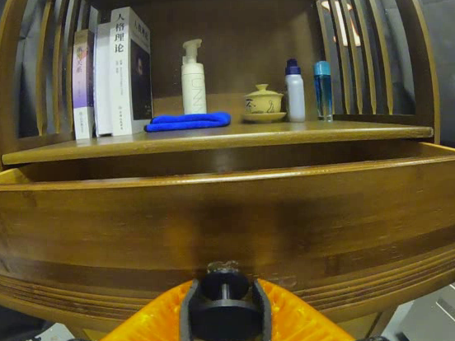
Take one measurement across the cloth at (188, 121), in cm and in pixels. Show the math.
Physical span ≈ 14.9 cm
Edges: (146, 124), (230, 119)
Span in pixels = √((230 − 146)² + (124 − 119)²) = 84 px
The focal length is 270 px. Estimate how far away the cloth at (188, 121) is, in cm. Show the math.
Depth = focal length × physical span ÷ span in pixels = 270 × 14.9 ÷ 84 = 47.9 cm
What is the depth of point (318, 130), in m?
0.26
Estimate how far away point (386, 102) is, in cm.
35.9
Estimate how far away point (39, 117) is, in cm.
33.5
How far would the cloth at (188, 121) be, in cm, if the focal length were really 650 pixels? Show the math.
Depth = focal length × physical span ÷ span in pixels = 650 × 14.9 ÷ 84 = 115.3 cm
